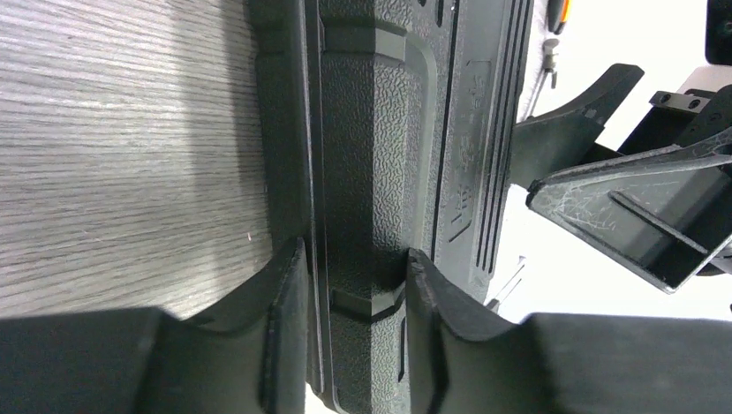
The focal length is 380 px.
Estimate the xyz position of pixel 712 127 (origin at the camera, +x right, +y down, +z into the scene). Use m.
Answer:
(0.175, -0.040, 0.190)

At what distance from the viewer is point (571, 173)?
164 millimetres

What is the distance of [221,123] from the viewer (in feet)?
0.459

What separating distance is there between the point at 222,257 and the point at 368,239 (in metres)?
0.065

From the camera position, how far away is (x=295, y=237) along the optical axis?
14.0cm

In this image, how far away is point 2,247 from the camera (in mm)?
96

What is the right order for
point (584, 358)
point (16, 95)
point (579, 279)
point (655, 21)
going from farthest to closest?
point (579, 279) → point (655, 21) → point (16, 95) → point (584, 358)

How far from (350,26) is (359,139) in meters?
0.032

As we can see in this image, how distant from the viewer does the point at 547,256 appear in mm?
746

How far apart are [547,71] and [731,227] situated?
1.424 feet

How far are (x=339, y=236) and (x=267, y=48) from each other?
0.069 metres

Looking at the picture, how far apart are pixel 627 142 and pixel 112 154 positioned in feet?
0.905

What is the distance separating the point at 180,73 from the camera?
12.4 cm

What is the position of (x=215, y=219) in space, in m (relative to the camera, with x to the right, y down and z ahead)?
(-0.058, 0.005, 0.146)

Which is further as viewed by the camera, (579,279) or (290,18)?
(579,279)

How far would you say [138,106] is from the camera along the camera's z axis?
0.379ft

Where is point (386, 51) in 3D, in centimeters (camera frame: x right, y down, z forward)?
(0.6, -4.4, 10.9)

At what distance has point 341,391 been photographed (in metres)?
0.151

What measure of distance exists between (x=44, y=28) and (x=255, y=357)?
98 mm

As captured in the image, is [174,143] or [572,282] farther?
[572,282]

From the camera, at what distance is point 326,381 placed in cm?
15.3

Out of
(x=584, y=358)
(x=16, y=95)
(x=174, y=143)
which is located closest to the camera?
(x=584, y=358)

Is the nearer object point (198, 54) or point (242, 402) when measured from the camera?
point (242, 402)
